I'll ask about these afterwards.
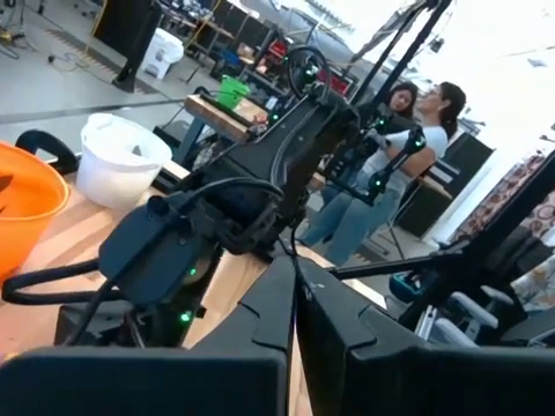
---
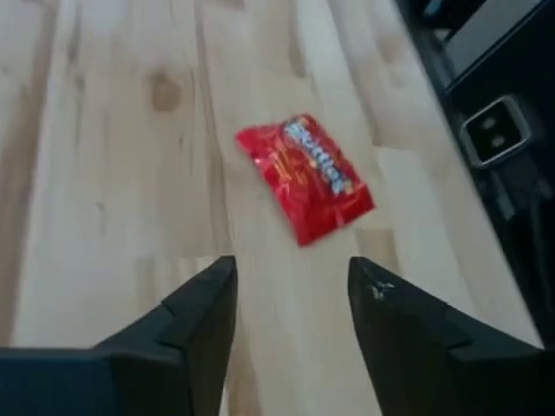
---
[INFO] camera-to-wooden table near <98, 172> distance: 19 centimetres
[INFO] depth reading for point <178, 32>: 26 centimetres
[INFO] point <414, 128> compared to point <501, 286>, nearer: Point <501, 286>
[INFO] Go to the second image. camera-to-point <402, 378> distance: 7 centimetres
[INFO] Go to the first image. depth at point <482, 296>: 250 centimetres
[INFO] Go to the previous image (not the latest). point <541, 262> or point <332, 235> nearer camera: Point <332, 235>
